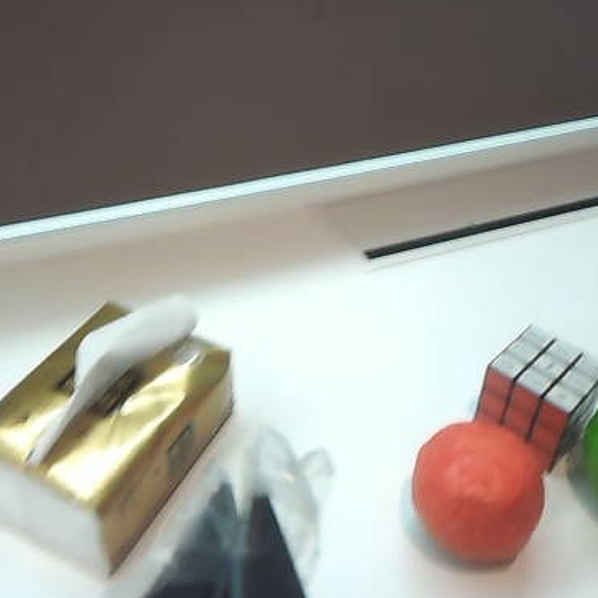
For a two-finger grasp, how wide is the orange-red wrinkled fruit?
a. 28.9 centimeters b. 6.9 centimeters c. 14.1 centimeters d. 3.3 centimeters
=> b
